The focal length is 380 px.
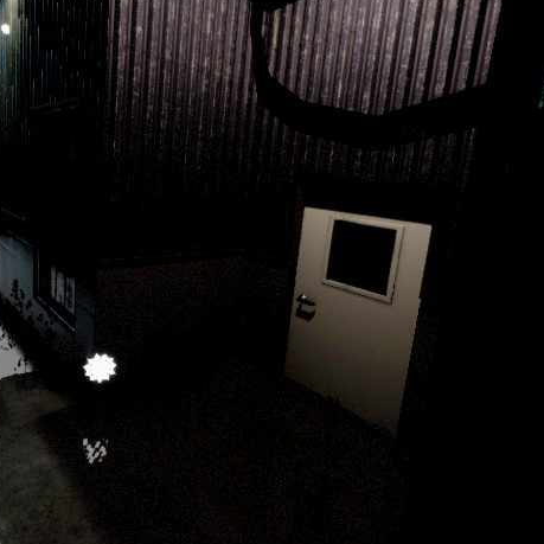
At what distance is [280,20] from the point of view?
4.24 metres

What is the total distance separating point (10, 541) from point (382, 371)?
11.0 feet

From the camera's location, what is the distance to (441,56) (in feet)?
10.7

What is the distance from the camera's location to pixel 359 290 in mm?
4166

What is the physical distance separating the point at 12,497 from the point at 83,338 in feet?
4.97

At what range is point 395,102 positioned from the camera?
354cm

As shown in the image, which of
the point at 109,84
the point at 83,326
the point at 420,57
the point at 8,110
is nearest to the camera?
the point at 109,84

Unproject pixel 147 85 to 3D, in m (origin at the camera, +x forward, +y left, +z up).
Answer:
(3.42, 1.21, 1.81)

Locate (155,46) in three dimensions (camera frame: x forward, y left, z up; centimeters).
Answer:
(338, 112, 218)

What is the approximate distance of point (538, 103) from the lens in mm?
1275

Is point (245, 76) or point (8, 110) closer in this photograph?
point (245, 76)

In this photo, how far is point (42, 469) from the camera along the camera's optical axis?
2.93 meters

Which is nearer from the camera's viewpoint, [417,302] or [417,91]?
[417,91]

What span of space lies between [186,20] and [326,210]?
8.10 ft

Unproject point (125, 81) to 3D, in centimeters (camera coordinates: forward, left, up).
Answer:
(324, 136, 177)

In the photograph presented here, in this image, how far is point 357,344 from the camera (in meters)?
4.28

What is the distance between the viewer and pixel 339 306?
437 cm

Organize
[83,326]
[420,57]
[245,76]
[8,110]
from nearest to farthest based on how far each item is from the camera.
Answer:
1. [420,57]
2. [83,326]
3. [245,76]
4. [8,110]

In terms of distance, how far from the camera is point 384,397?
13.6ft

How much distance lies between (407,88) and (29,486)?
4.49m

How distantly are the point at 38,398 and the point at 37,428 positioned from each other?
600 mm

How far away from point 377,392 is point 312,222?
1940mm

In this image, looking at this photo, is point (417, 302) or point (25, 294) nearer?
point (417, 302)
